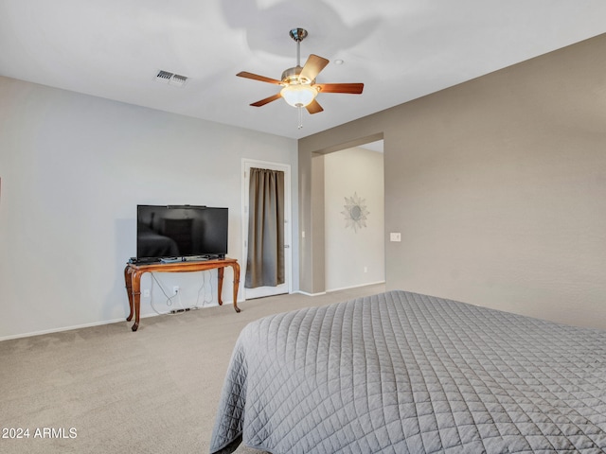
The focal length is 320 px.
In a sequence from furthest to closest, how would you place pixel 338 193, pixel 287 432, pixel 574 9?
1. pixel 338 193
2. pixel 574 9
3. pixel 287 432

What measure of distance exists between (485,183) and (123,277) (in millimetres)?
4343

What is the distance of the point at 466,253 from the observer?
3.48 metres

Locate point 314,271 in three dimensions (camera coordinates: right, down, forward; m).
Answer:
(0.20, 0.77, 5.53)

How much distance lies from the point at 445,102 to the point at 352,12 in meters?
1.80

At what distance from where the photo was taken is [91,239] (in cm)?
383

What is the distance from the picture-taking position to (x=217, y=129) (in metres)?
4.82

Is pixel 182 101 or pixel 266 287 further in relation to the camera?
pixel 266 287

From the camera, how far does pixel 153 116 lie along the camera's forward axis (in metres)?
4.27

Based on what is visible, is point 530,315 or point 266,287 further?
point 266,287

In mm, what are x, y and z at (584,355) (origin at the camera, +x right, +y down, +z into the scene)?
(1161, 529, 1326)

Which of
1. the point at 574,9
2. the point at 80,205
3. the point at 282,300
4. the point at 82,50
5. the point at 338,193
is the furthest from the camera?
the point at 338,193

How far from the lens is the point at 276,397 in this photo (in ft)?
4.44

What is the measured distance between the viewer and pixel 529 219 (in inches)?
119

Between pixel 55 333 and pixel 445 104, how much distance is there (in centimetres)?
506

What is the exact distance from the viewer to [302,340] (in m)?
1.45

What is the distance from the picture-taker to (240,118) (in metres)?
4.61

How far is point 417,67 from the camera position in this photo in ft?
10.4

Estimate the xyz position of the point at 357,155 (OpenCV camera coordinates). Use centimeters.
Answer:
(109, -143, 643)

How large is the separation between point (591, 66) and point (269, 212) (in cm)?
408

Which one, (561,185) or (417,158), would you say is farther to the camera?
(417,158)

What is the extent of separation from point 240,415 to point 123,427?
34.2 inches

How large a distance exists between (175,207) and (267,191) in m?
1.60
